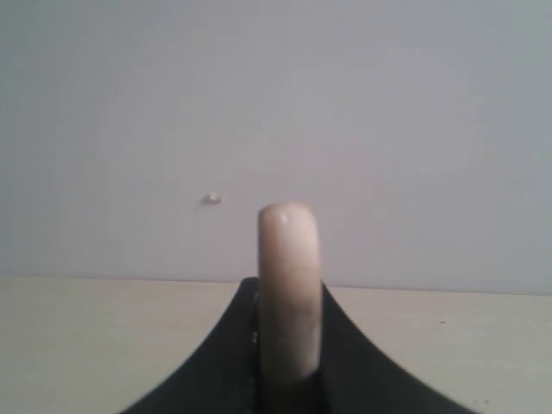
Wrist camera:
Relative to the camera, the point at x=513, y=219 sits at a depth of 49.9cm.
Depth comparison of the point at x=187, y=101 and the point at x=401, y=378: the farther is the point at x=187, y=101.
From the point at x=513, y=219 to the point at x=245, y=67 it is 35.5cm.
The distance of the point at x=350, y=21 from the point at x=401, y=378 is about 42.6cm.
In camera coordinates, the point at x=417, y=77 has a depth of 45.2cm.
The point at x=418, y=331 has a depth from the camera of 47.5cm.
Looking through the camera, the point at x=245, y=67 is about 47.3cm away.
